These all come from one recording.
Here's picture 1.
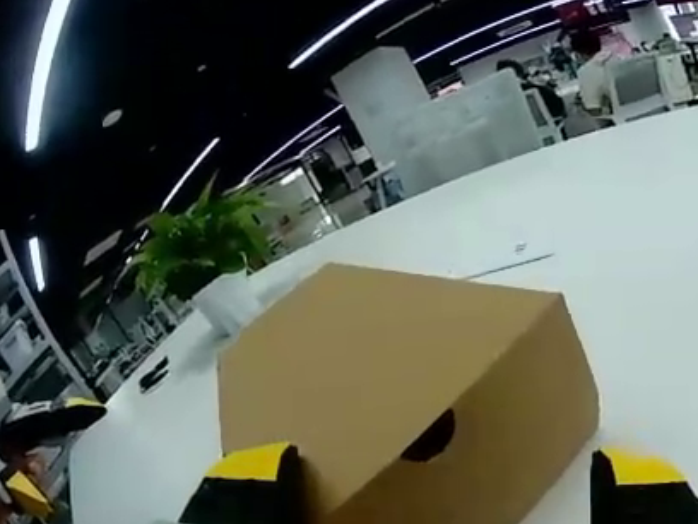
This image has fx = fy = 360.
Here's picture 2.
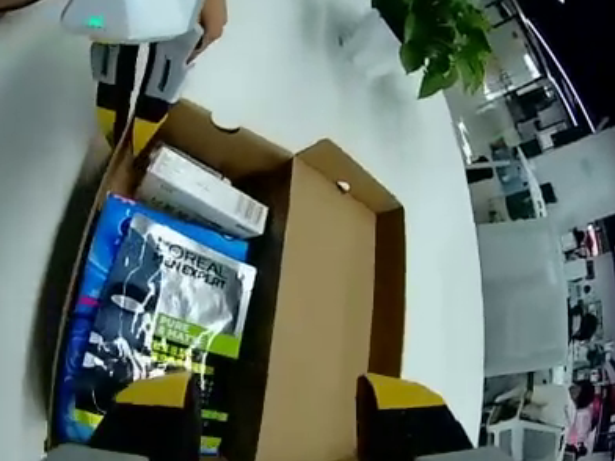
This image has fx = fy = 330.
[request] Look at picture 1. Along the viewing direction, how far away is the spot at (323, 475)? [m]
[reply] 0.11 metres
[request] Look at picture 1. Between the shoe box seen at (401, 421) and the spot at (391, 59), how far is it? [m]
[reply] 5.72 metres
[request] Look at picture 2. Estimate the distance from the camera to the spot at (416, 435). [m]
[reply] 0.07 metres
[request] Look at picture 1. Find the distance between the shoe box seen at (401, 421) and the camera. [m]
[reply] 0.11 metres
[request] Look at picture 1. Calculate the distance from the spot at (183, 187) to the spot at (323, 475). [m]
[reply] 6.06 metres
